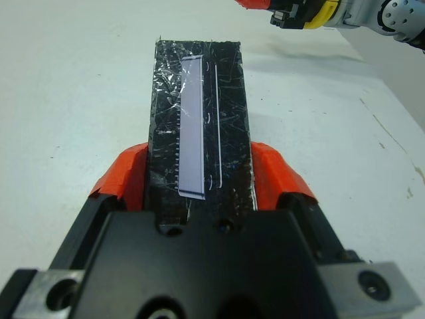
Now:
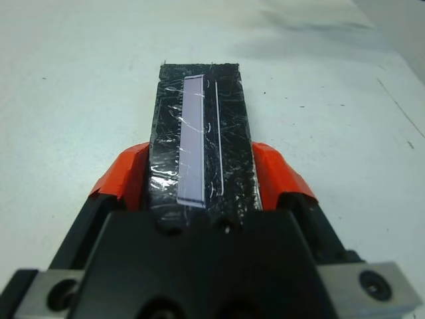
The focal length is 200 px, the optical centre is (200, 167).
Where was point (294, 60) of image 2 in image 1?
[286, 82]
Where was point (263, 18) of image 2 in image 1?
[268, 55]
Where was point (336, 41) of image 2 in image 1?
[326, 73]
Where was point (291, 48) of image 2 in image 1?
[286, 75]
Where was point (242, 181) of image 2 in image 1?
moved
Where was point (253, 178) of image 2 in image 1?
moved
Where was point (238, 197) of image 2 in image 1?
moved
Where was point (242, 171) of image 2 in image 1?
moved
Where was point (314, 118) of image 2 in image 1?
[293, 118]
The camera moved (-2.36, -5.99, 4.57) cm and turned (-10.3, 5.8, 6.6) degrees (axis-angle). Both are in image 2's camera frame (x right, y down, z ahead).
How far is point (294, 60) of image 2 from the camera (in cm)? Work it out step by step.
Same point in image 1: (286, 82)
Lens distortion: small
With the camera's turn undone = (286, 82) rotated by (10.3, -5.8, -6.6) degrees = (257, 31)
Parallax in x = 257 - 294 = -37 px
Pixels from centre = 257 - 200 = 57 px
Depth = (focal length · move right - pixels from centre · move ahead) / parallax = (200 · (-2.36) - 57 · 4.57) / (-37) = (-472 - 260.49) / (-37) = -732.49 / (-37) = 19.8 cm
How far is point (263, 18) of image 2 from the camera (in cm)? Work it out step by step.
Same point in image 1: (268, 55)
Lens distortion: small
With the camera's turn undone = (268, 55) rotated by (10.3, -5.8, -6.6) degrees = (237, -1)
Parallax in x = 237 - 263 = -26 px
Pixels from centre = 237 - 200 = 37 px
Depth = (focal length · move right - pixels from centre · move ahead) / parallax = (200 · (-2.36) - 37 · 4.57) / (-26) = (-472 - 169.09) / (-26) = -641.09 / (-26) = 24.7 cm
